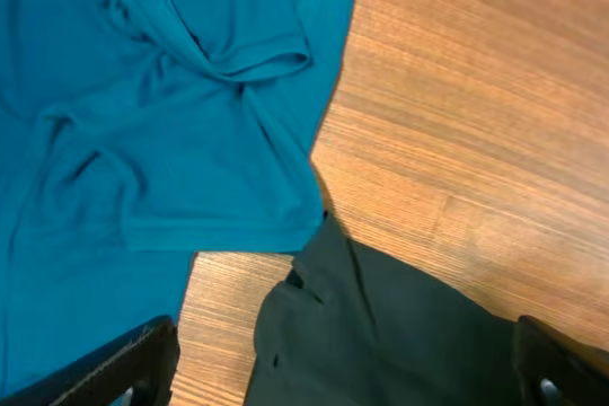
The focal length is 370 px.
[request] To centre the bright blue soft T-shirt at 158,96, which direction would be productive to pan, left or right?
(A) right
(B) left
[reply] B
[request] If the image centre were the origin and the x-axis pointed left, would the bright blue soft T-shirt at 158,96's x value be positive or negative?
(A) negative
(B) positive
[reply] B
